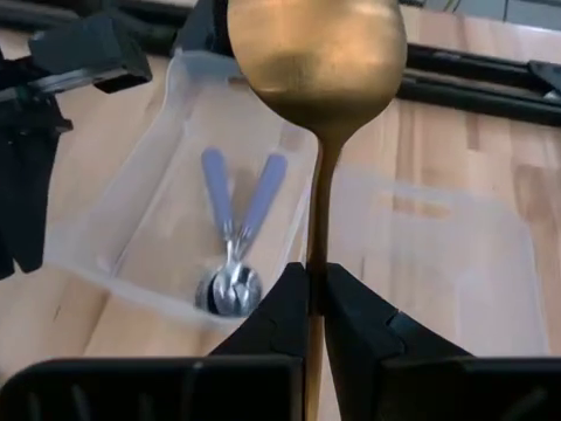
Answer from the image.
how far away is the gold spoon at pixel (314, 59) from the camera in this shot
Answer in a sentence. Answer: It's about 8.7 centimetres away.
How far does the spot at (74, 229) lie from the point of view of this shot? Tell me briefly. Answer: Approximately 31.3 centimetres.
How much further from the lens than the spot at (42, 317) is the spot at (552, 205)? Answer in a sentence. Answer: That's about 7.6 centimetres.
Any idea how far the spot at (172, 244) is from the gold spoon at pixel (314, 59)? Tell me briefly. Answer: 25.0 centimetres or so.
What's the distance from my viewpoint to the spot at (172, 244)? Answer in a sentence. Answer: It's roughly 30.9 centimetres from the lens.
